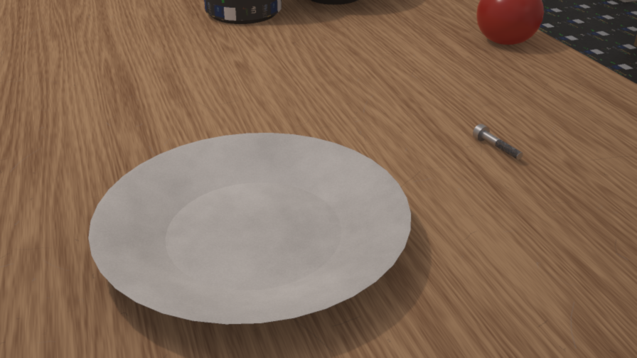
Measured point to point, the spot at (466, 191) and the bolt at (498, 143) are 58mm apart.
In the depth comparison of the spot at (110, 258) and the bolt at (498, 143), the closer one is the spot at (110, 258).
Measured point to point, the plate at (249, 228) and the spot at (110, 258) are 81mm apart.
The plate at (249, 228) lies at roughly 380mm from the camera.
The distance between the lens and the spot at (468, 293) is 340mm.
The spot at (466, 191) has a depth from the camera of 419mm.
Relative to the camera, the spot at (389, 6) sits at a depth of 728mm.
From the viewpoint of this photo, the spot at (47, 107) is 520mm away.
